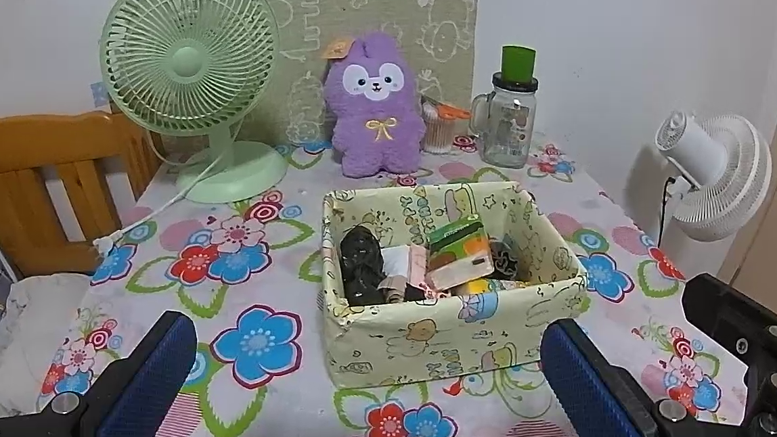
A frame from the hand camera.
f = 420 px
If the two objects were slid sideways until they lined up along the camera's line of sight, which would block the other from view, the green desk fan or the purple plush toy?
The green desk fan
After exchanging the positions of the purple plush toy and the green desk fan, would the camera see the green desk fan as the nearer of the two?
No
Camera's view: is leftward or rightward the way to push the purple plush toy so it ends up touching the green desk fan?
Leftward
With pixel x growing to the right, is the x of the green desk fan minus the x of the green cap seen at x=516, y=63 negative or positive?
Negative
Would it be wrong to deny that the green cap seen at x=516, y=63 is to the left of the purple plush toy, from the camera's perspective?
No
